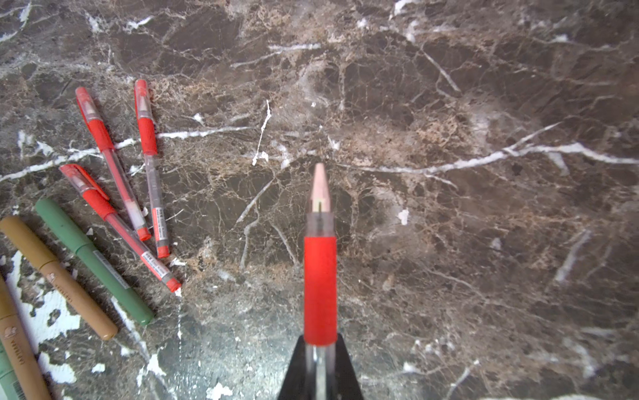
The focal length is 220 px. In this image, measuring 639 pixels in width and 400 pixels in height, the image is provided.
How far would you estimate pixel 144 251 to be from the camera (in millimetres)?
181

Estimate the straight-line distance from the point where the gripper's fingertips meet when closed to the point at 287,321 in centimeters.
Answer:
8.8

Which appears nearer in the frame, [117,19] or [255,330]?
[255,330]

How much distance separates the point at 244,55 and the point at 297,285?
0.19 meters

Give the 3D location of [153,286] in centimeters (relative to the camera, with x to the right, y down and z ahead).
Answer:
(-13.5, 6.6, 18.5)

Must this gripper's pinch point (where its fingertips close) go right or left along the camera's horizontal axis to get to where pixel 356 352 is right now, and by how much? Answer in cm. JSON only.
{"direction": "right", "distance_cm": 2.9}

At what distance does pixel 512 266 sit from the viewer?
0.16m

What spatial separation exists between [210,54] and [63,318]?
24.8cm

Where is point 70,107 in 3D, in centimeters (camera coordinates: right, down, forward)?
(-23.7, -8.4, 21.5)

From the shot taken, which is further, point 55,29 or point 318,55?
point 55,29

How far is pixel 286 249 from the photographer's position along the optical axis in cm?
17.9

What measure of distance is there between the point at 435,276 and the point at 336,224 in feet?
0.27

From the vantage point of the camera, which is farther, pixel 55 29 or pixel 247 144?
pixel 55 29

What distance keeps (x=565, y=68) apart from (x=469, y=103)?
0.258 ft

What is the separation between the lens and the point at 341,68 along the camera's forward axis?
19.4cm

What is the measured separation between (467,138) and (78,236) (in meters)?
0.33

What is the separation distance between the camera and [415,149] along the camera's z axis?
0.590 ft

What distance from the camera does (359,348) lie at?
0.17 m

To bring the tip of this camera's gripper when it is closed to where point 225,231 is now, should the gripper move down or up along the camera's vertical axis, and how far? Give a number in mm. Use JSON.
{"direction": "up", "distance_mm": 27}

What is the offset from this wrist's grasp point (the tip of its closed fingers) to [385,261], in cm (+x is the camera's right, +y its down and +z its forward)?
(5.2, -0.7, 7.6)

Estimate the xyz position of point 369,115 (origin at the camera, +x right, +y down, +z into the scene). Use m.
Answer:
(0.044, -0.066, 0.187)

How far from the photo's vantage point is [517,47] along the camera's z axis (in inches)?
7.21

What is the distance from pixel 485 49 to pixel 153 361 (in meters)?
0.36

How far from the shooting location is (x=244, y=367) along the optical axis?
0.559 feet

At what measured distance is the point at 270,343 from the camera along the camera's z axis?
0.17 metres
